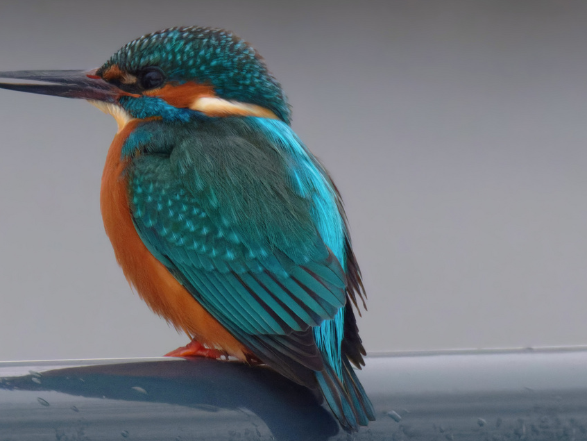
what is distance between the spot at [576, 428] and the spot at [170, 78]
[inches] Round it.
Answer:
Approx. 7 inches
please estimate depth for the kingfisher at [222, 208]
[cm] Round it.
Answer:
Approx. 32 centimetres
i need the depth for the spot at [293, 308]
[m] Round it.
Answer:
Approx. 0.30 metres
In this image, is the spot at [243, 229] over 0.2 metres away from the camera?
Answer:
Yes
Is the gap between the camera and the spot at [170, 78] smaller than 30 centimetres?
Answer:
No
